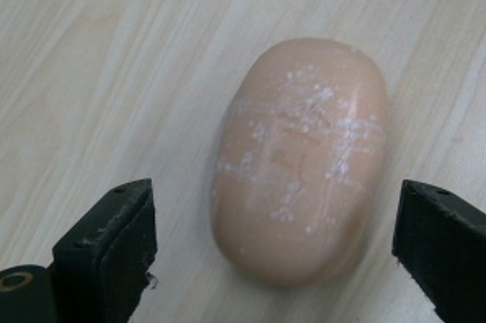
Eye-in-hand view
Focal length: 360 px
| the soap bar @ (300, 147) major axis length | 9 cm |
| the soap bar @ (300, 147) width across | 6 cm |
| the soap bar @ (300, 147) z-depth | 12 cm |
